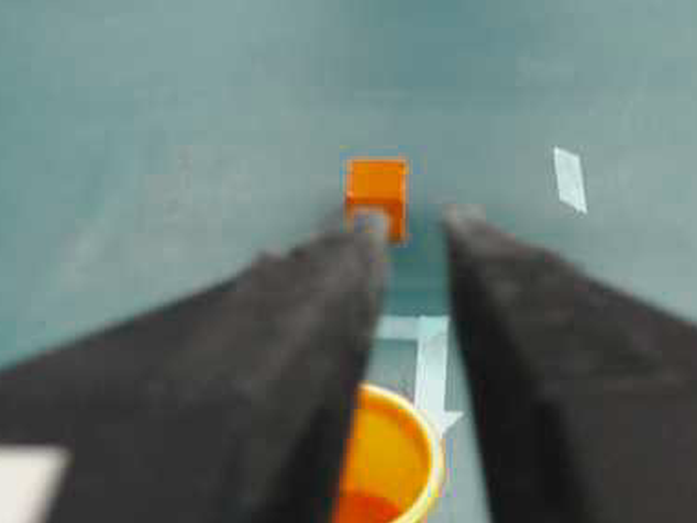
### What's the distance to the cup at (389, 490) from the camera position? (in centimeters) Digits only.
39.3

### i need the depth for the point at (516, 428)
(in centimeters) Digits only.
11.0

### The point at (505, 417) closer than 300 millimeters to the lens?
Yes.

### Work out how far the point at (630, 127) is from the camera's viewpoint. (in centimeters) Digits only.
55.5

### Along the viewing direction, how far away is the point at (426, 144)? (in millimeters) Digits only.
547

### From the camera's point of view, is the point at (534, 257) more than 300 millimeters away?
No.

